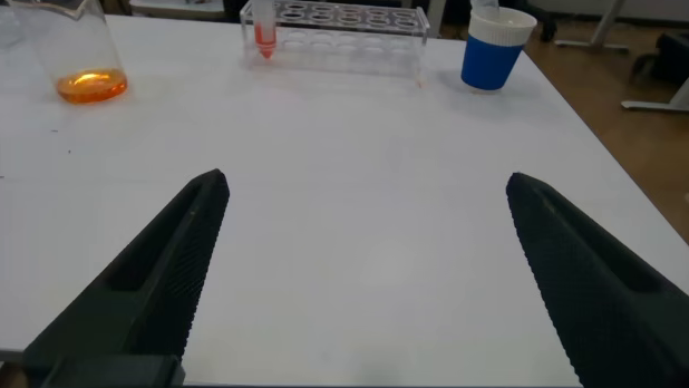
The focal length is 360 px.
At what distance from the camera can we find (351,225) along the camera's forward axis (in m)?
0.305

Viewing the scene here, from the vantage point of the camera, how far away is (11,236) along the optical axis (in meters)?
0.274

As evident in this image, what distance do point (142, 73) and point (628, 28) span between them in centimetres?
400.9

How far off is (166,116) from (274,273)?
25.5 cm

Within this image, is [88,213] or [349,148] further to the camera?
[349,148]

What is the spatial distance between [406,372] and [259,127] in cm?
29.2

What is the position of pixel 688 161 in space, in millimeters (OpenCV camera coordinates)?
(1611, -154, 1698)

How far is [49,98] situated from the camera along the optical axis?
421 millimetres

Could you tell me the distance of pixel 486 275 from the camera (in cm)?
27.6

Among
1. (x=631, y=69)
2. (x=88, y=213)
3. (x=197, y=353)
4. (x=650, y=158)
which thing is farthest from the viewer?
(x=631, y=69)

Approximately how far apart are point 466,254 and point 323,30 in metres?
0.368

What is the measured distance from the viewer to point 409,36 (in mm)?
507

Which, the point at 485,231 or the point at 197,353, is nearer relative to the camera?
the point at 197,353

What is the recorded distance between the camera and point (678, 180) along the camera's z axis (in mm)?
1585

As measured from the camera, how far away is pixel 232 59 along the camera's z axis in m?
0.526

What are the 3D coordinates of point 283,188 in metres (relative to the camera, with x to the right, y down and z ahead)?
(-0.056, -0.005, 0.333)

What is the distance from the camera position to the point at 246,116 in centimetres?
41.7

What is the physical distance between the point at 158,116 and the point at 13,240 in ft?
0.619

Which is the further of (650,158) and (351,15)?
(650,158)

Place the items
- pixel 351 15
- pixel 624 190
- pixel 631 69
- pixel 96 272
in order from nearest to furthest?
pixel 96 272 → pixel 624 190 → pixel 351 15 → pixel 631 69

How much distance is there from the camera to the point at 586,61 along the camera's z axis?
8.252ft

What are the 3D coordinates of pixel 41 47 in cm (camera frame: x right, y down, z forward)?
(-31.5, -15.3, 37.2)

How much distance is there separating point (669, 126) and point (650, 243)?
2.211m
